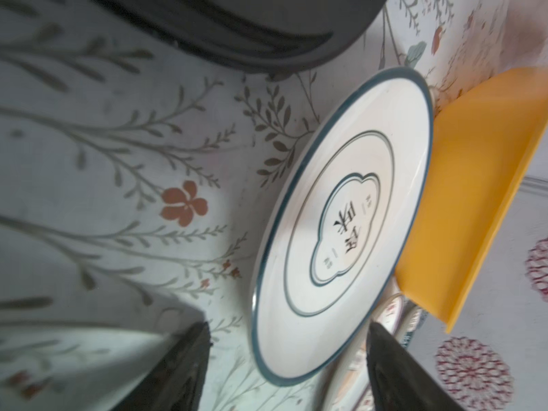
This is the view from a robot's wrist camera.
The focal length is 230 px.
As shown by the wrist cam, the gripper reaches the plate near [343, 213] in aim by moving up.
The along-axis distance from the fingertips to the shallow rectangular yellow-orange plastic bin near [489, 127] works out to 109 mm.
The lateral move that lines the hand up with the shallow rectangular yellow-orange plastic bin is 150 mm to the right.
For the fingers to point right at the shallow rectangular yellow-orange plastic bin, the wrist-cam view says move up.
